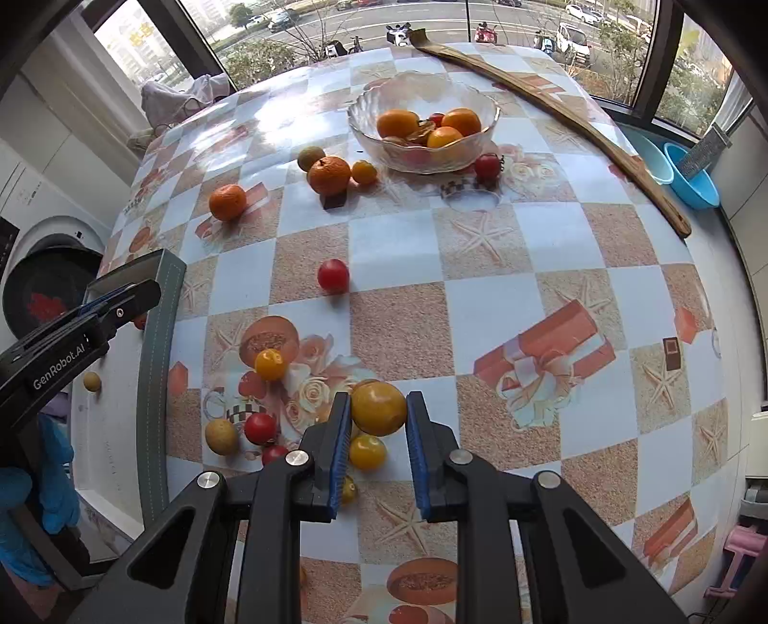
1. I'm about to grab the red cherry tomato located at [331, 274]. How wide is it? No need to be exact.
about 2 centimeters
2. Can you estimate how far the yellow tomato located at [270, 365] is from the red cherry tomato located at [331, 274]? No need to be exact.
about 7 centimeters
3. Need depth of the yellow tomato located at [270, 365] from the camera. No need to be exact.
about 19 centimeters
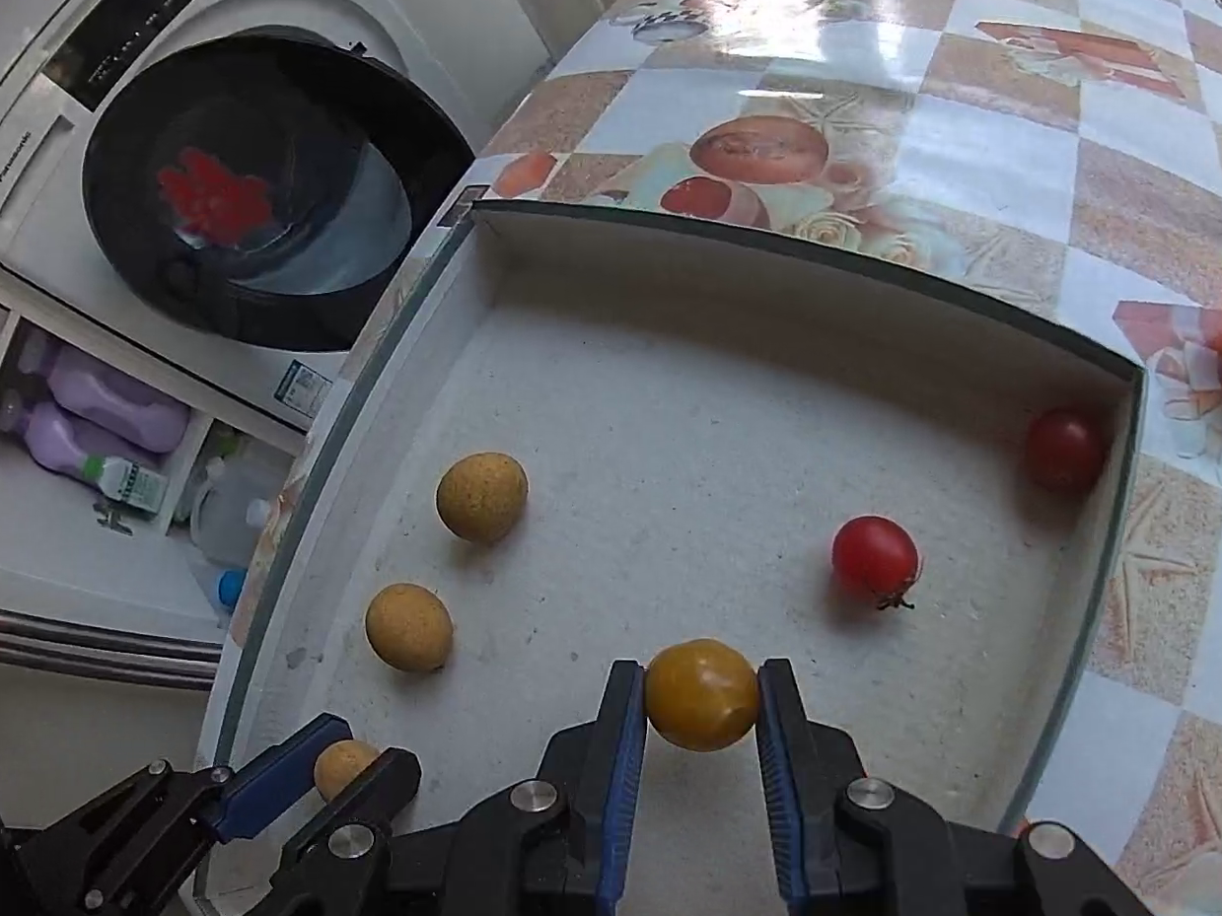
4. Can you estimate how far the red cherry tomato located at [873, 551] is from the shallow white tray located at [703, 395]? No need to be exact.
about 7 centimeters
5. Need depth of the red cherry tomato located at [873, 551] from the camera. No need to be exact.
about 13 centimeters
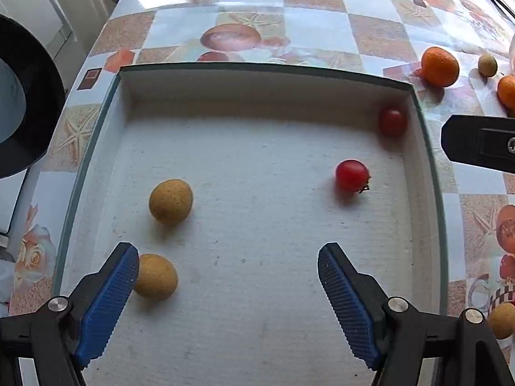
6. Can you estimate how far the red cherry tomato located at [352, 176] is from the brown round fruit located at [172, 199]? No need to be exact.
about 10 centimeters
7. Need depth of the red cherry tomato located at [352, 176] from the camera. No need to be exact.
about 16 centimeters
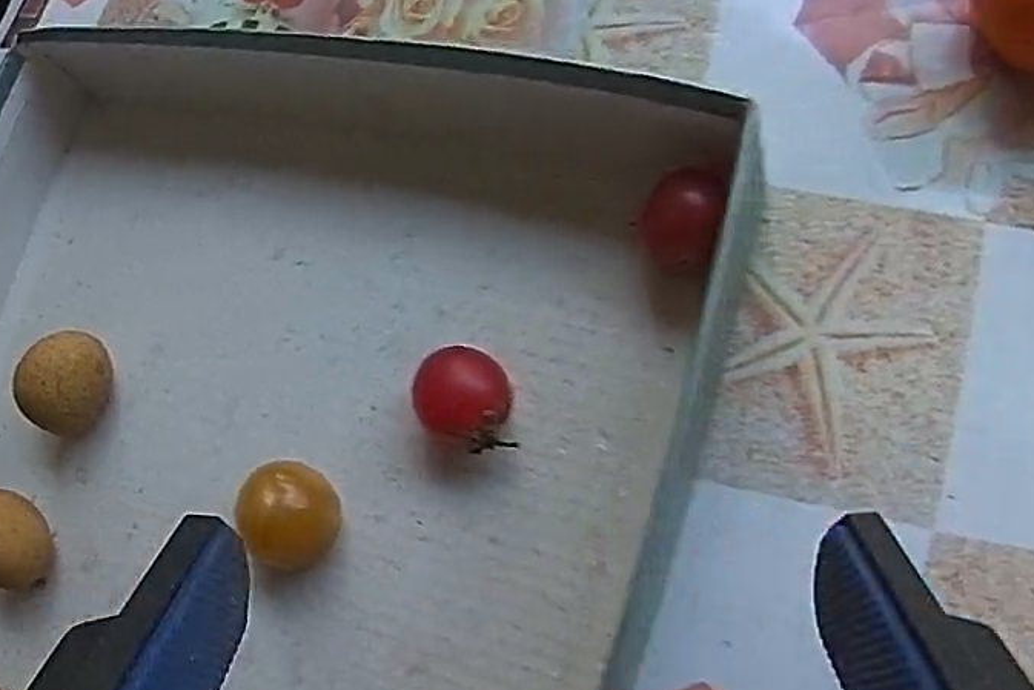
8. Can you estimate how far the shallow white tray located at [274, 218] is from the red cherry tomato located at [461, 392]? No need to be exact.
about 8 centimeters
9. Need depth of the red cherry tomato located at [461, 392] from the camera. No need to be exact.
about 18 centimeters
